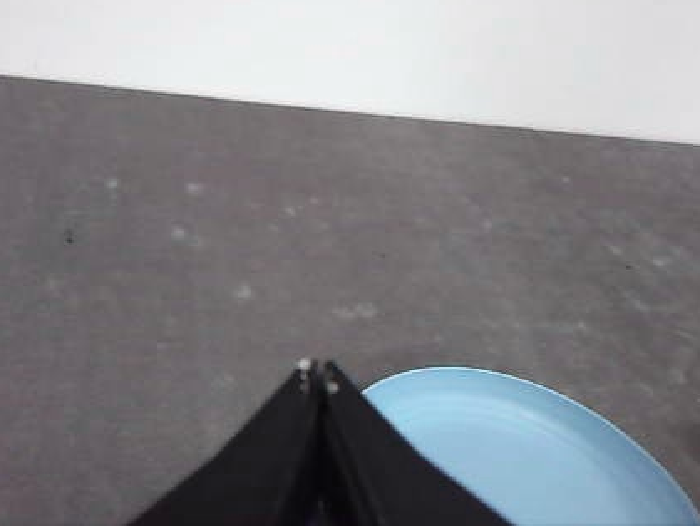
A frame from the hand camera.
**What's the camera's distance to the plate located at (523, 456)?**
0.440 m

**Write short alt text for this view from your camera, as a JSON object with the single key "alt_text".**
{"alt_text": "Dark gripper fingers in front of a light blue plate on a mottled grey-brown surface."}

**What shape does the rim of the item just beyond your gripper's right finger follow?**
Its visible rim follows a smooth, rounded curve.

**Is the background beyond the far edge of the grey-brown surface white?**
Yes, it's white.

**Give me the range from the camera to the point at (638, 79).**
0.911 m

